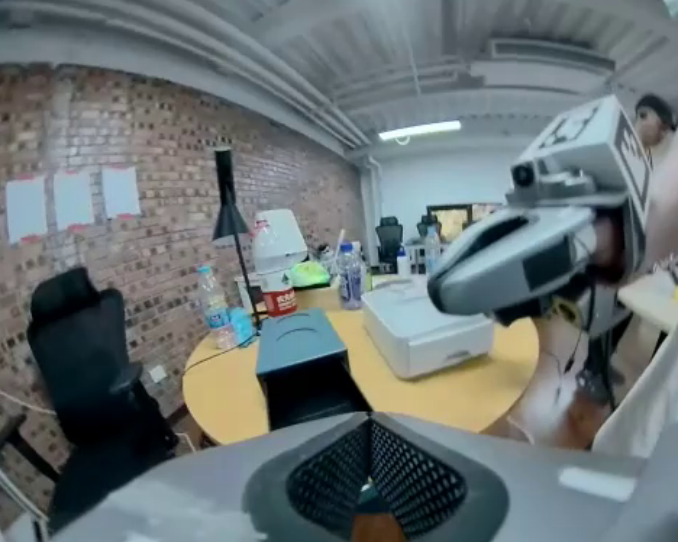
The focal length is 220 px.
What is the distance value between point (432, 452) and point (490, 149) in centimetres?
422.2

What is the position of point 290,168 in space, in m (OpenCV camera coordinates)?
(-0.514, -1.076, 2.215)

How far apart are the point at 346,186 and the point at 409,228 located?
1284mm

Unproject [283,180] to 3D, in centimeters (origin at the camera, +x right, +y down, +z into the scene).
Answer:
(-55.9, -90.8, 212.1)

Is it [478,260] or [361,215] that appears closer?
[478,260]

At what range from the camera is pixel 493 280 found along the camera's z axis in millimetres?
94

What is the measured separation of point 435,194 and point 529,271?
3899 mm

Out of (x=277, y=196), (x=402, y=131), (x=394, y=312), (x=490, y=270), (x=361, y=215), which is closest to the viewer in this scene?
(x=490, y=270)

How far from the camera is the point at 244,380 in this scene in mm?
381

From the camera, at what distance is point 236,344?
526 millimetres

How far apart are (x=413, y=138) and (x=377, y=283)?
3.21 m

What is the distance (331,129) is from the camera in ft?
8.66

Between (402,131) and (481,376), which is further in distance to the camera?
(402,131)

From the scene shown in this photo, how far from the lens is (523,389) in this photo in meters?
0.23

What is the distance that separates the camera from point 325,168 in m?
2.83

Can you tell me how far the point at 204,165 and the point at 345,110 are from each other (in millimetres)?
1755

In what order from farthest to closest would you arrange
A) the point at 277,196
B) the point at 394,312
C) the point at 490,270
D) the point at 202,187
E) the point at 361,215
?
1. the point at 361,215
2. the point at 277,196
3. the point at 202,187
4. the point at 394,312
5. the point at 490,270

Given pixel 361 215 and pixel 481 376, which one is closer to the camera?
pixel 481 376

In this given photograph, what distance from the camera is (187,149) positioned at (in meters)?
1.26

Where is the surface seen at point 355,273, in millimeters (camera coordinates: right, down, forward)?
(50, 6, 663)

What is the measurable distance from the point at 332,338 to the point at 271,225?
21.12 inches

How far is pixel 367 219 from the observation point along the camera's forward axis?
13.084ft

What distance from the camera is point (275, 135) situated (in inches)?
79.06
